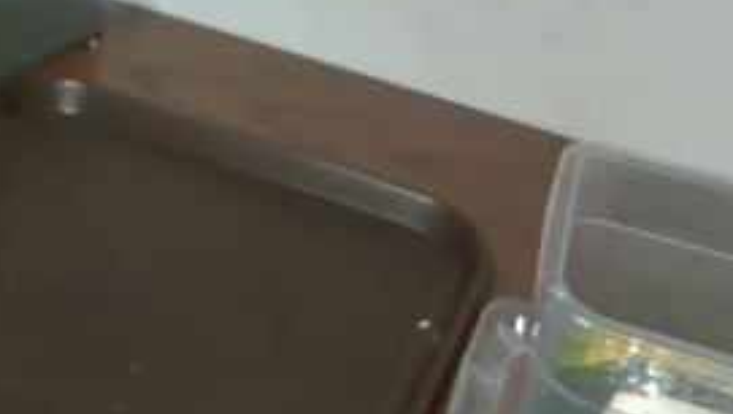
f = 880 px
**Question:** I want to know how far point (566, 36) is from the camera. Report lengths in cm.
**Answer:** 57.8 cm

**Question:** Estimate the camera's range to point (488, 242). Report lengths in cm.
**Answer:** 45.1 cm

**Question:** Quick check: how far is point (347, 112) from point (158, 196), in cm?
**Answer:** 17.0 cm

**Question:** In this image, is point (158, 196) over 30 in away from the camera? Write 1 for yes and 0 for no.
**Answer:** 0

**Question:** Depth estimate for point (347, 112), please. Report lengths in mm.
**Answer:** 582 mm

